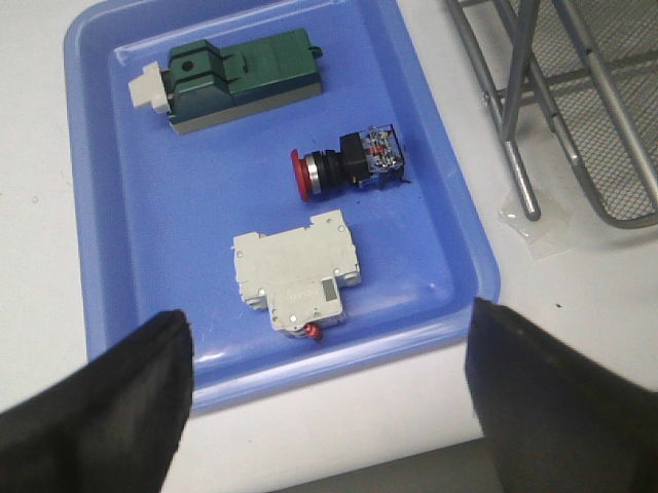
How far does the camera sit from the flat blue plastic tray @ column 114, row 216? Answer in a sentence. The flat blue plastic tray @ column 114, row 216 sits 372 millimetres from the camera.
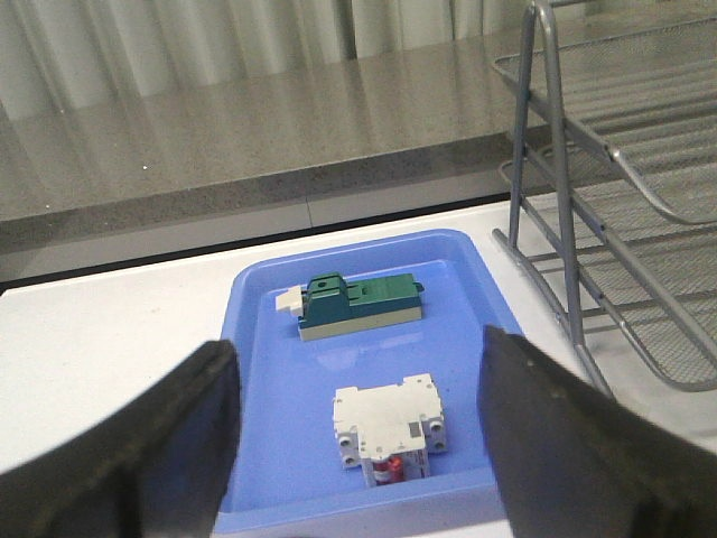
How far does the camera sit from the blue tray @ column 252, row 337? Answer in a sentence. The blue tray @ column 252, row 337 sits 548 millimetres from the camera.
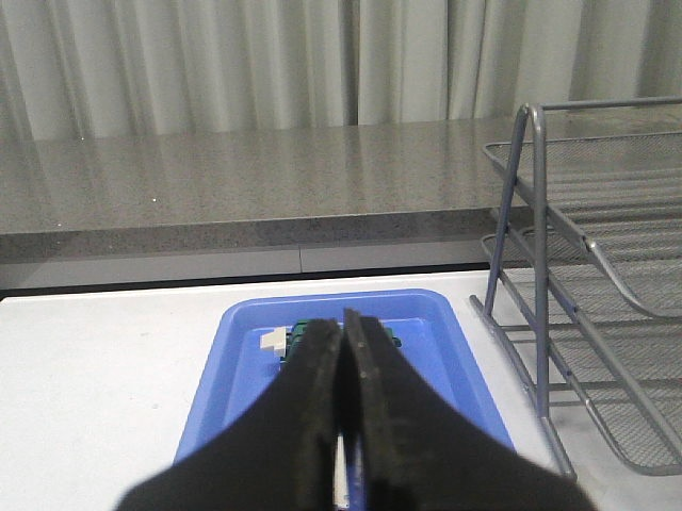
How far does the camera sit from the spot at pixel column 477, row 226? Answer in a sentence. The spot at pixel column 477, row 226 sits 718 millimetres from the camera.
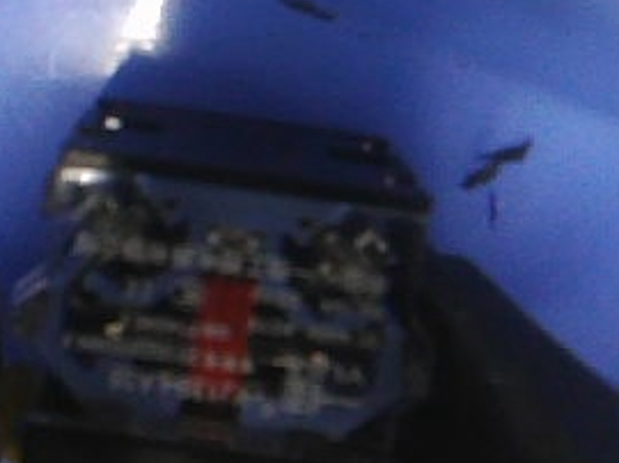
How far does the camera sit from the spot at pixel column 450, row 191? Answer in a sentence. The spot at pixel column 450, row 191 sits 131 millimetres from the camera.
